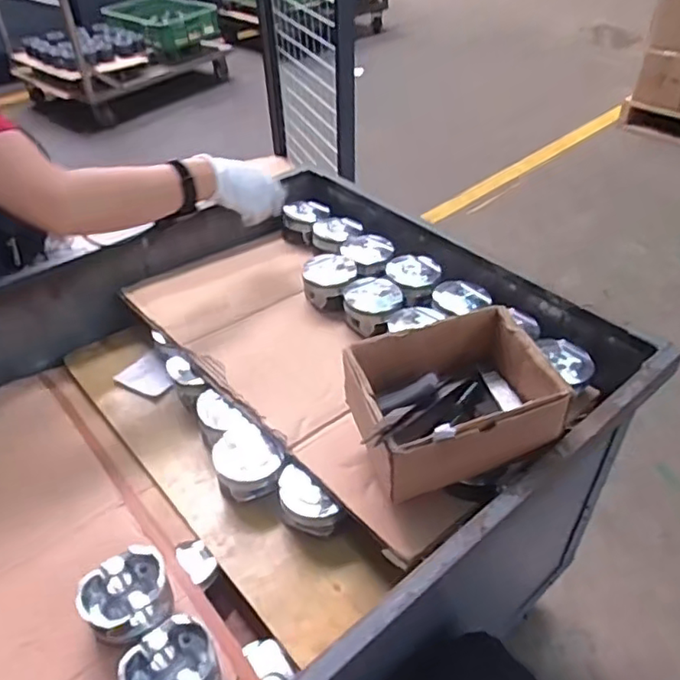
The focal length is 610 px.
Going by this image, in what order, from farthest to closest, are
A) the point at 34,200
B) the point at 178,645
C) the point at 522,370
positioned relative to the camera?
the point at 34,200, the point at 522,370, the point at 178,645

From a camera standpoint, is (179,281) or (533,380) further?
(179,281)

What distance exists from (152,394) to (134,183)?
0.974 ft

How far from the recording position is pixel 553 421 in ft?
2.002

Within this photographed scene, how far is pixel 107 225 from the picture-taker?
2.574ft

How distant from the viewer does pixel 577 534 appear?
37.12 inches

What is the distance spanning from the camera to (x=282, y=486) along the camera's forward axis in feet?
2.332

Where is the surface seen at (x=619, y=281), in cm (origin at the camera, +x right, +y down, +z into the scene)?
(85.0, -17.9, 182.7)

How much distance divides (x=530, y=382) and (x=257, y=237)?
620 mm

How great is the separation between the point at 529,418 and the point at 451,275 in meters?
0.371

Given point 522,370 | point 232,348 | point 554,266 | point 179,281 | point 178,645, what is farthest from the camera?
point 554,266

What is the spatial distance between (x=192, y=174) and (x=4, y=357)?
40.8 cm

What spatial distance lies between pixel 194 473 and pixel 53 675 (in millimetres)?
252

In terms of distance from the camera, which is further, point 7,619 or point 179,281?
point 179,281

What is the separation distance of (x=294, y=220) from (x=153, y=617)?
68.6 cm

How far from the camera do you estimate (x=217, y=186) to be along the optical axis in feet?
2.879

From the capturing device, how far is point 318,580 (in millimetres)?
679

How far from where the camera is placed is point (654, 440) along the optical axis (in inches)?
56.00

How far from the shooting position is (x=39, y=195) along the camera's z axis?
730mm

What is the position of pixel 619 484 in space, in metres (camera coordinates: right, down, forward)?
(0.667, 0.345, 1.438)

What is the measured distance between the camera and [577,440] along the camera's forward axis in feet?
2.049

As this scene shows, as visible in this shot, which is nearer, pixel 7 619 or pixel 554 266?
pixel 7 619

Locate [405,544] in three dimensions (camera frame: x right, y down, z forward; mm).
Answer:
(70, 218, 647)
